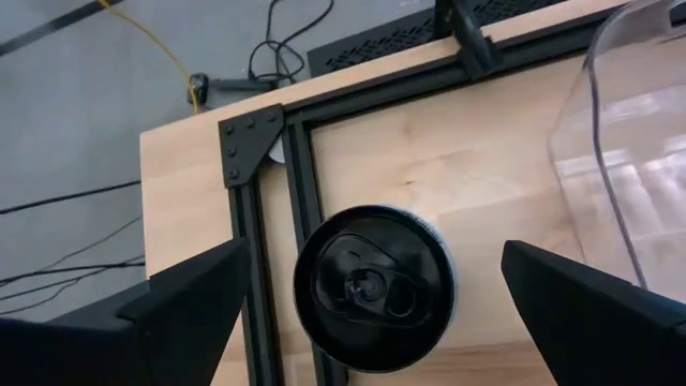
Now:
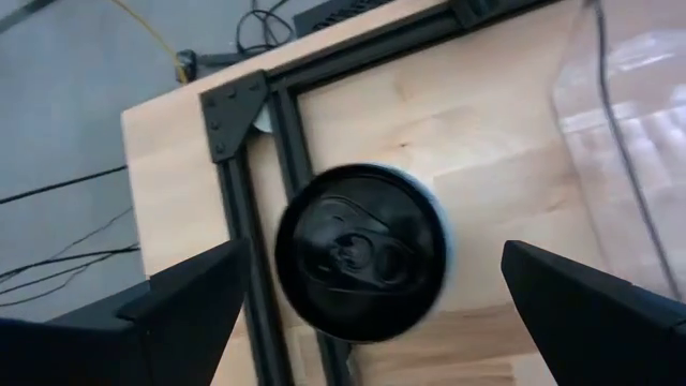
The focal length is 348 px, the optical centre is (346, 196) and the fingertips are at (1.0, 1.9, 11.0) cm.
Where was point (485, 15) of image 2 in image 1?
[490, 69]
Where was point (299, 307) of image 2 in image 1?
[313, 336]
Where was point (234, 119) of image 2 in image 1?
[250, 148]
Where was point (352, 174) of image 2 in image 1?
[367, 214]
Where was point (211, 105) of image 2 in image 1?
[229, 133]
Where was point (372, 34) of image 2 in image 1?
[386, 79]
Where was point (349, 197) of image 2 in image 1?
[364, 234]
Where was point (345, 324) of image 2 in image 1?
[356, 353]
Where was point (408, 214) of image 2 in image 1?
[418, 252]
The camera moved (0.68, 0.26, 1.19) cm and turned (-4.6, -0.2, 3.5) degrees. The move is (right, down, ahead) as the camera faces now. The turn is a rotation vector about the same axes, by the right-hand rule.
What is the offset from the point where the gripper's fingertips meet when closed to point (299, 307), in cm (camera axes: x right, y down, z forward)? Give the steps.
Same point in image 1: (313, 336)
Lens distortion: small
With the camera's turn undone = (313, 336) rotated by (4.6, 0.2, -3.5) degrees = (323, 306)
Shift in x = 323 − 299 = 24 px
Pixels from centre = 323 − 346 = -23 px
Depth = (focal length × move right − pixels from centre × move ahead) / shift = (348 × 0.68 − (-23) × 1.19) / 24 = (236.64 − (-27.37)) / 24 = 264.01 / 24 = 11.0 cm
Right of the camera = (x − centre x) × depth / focal length = (299 − 346) × 11.0 / 348 = -1.5 cm
Down from the camera = (y − centre y) × depth / focal length = (307 − 196) × 11.0 / 348 = 3.5 cm
From the fingertips = (right, down, depth) − fingertips = (-1.5, 3.5, 11.0) − (1.0, 1.9, 11.0) = (-2.5, 1.6, 0.0) cm
Between the fingers? maybe
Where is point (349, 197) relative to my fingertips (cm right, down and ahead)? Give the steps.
Same point in image 1: (364, 234)
Lens distortion: small
With the camera's turn undone = (364, 234) rotated by (4.6, 0.2, -3.5) degrees = (367, 205)
Shift in x = 367 − 349 = 18 px
Pixels from centre = 367 − 346 = 21 px
Depth = (focal length × move right − pixels from centre × move ahead) / shift = (348 × 0.68 − 21 × 1.19) / 18 = (236.64 − 24.99) / 18 = 211.65 / 18 = 11.8 cm
Right of the camera = (x − centre x) × depth / focal length = (349 − 346) × 11.8 / 348 = 0.1 cm
Down from the camera = (y − centre y) × depth / focal length = (197 − 196) × 11.8 / 348 = 0.0 cm
From the fingertips = (right, down, depth) − fingertips = (0.1, 0.0, 11.8) − (1.0, 1.9, 11.0) = (-0.9, -1.9, 0.8) cm
Between the fingers? maybe
